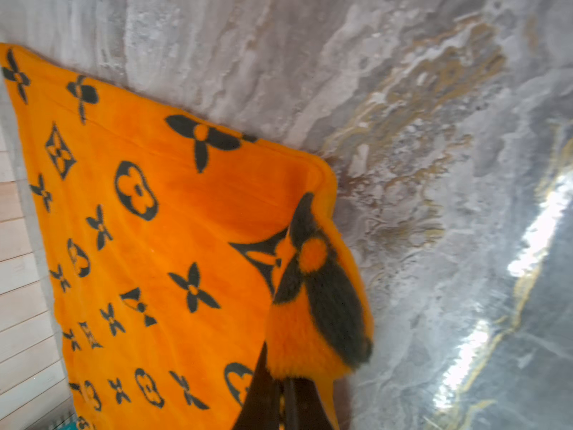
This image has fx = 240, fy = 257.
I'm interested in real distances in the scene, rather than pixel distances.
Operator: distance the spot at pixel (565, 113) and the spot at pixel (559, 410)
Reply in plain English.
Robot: As the crow flies, the spot at pixel (565, 113) to the spot at pixel (559, 410) is 12.0 centimetres.
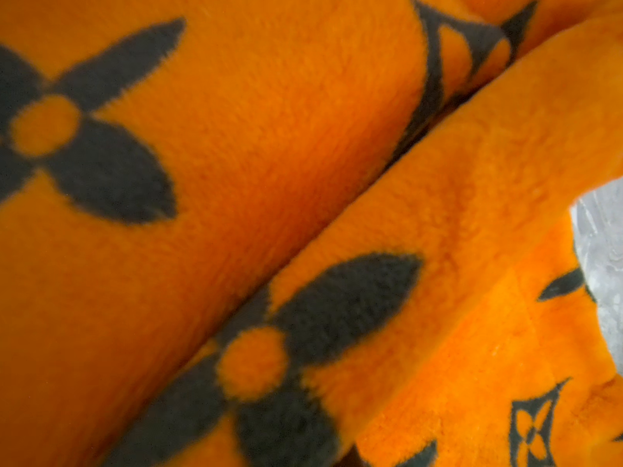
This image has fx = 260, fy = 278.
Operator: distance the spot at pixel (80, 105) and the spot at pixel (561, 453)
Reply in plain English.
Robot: As the crow flies, the spot at pixel (80, 105) to the spot at pixel (561, 453) is 29.0 centimetres.
